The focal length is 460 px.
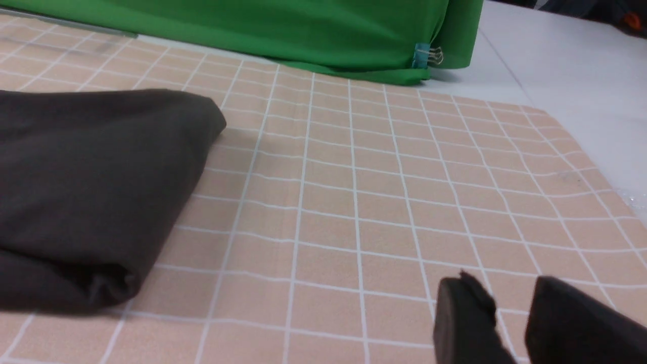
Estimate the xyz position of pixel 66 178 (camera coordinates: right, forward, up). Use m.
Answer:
(-0.157, 0.283, 0.004)

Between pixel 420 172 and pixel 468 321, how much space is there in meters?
0.356

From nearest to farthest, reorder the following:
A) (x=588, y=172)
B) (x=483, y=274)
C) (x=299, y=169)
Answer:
(x=483, y=274)
(x=299, y=169)
(x=588, y=172)

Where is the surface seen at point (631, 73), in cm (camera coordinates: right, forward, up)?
(58.2, 86.2, 21.1)

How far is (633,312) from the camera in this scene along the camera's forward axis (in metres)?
0.334

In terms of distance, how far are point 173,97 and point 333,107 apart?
19.7 centimetres

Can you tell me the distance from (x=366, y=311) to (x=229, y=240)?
0.353 feet

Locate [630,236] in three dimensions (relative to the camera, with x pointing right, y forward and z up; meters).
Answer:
(0.278, 0.414, -0.047)

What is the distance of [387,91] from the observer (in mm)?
596

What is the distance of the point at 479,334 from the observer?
90mm

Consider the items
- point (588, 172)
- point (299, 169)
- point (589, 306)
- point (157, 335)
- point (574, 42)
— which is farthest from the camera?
point (574, 42)

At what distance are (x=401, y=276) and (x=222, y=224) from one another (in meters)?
0.136

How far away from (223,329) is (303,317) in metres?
0.048

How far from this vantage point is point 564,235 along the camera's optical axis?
39.9 cm

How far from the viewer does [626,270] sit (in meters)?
0.373

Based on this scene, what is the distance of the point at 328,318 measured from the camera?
0.285 metres

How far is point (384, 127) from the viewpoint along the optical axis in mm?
509

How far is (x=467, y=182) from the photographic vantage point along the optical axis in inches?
17.36

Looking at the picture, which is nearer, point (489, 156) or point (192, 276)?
point (192, 276)

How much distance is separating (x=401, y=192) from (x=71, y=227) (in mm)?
261

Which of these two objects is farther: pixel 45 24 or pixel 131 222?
pixel 45 24

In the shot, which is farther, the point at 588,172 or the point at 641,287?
the point at 588,172

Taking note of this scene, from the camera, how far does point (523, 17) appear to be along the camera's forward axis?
1.075 meters
